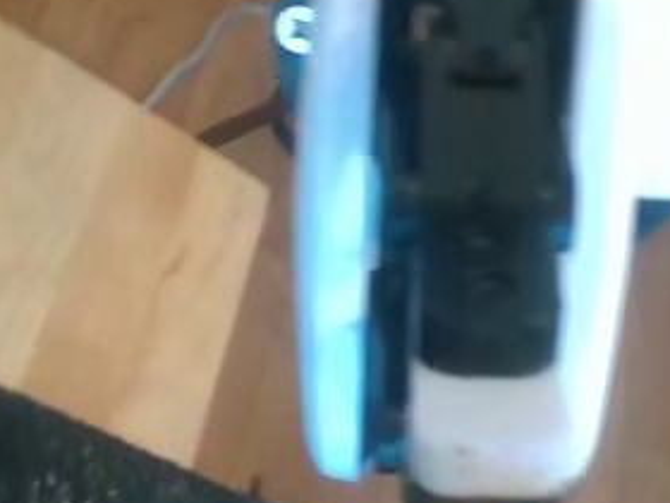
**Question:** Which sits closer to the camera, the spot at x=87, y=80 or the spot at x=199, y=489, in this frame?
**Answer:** Looks like the spot at x=199, y=489.

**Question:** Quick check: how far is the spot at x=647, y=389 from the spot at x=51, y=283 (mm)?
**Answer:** It comes to 1673 millimetres.

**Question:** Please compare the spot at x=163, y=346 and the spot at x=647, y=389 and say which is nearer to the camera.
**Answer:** The spot at x=163, y=346 is closer to the camera.

